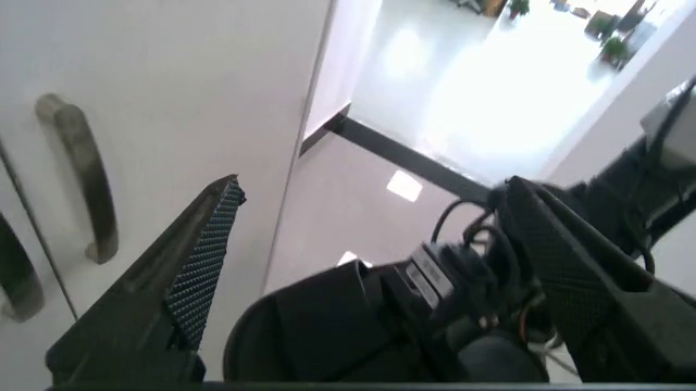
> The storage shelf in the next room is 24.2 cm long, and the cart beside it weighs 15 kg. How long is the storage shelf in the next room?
The storage shelf is 24.2 cm long.
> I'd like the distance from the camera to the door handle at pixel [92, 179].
~14.4 centimeters
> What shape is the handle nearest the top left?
A curved, arched bar
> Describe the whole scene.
A tilted view shows a white cabinet with metal handles on the left, with the dark jaws of a gripper at the lower edges. Black robotic equipment with cables fills the lower right. Behind it, a shiny pale floor crossed by a dark strip leads to a bright area with some green plants.
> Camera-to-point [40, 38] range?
~11.8 centimeters
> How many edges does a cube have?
Twelve edges
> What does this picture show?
It shows a gripper's view of a white cabinet with metal handles, with black machinery and a glossy floor beside it.
